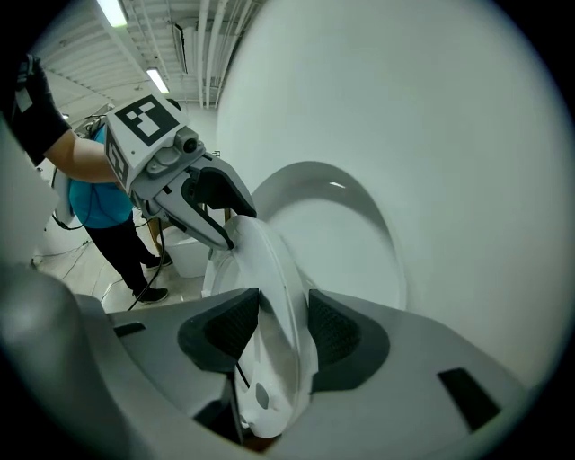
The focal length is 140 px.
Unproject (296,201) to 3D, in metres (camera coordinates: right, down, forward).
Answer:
(0.017, -0.037, 0.206)

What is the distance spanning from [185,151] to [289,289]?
0.174 m

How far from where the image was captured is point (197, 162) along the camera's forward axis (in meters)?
0.143

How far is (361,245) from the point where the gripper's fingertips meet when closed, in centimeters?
9.0

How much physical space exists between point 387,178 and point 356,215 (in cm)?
4.8

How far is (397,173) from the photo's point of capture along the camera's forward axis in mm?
102

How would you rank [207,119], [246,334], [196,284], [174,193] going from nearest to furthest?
[246,334]
[174,193]
[196,284]
[207,119]

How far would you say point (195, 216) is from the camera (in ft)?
0.399

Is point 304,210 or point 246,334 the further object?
point 304,210

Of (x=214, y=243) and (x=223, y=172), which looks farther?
(x=223, y=172)

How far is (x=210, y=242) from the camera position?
0.125 metres

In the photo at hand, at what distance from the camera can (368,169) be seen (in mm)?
127

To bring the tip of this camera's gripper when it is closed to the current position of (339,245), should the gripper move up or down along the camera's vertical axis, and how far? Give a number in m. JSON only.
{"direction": "up", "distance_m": 0.031}

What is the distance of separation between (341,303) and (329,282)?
0.291 feet

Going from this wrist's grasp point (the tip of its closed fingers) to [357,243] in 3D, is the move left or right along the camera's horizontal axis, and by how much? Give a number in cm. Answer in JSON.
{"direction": "right", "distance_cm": 7.9}

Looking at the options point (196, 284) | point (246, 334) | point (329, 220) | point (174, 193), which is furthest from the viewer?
point (196, 284)

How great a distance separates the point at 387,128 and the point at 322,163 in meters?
0.084

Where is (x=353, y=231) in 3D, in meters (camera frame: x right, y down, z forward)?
(0.070, 0.006, 0.133)

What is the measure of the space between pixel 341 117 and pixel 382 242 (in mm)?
170

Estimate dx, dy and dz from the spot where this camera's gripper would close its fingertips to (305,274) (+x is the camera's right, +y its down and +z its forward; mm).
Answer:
(33, 15, 76)

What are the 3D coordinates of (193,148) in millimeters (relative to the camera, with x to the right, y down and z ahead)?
(-106, -88, 126)

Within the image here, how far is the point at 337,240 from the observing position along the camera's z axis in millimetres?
147

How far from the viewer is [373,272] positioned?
0.111 m

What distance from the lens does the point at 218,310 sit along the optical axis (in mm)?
56

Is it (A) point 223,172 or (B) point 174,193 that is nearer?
(B) point 174,193

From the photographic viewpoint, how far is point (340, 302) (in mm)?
69

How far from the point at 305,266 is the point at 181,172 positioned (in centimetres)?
19.4
